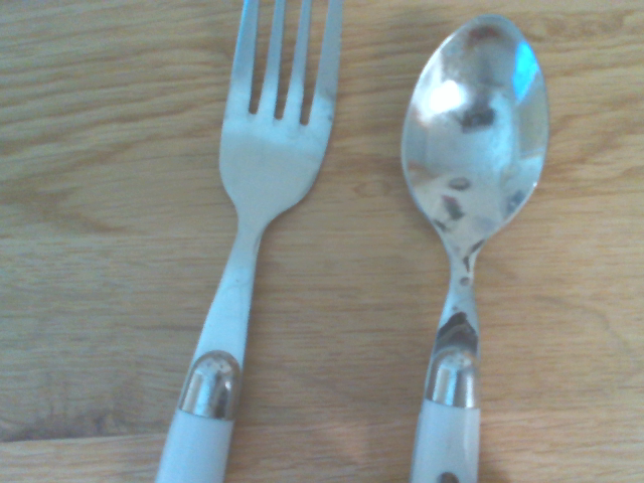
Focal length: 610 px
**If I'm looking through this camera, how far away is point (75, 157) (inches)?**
6.3 inches

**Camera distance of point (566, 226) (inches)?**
6.1 inches

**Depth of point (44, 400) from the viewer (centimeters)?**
15.3 centimeters

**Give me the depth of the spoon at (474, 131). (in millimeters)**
145 millimeters

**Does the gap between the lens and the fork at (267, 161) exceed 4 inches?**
yep

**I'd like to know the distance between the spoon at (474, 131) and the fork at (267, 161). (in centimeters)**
5.2 centimeters

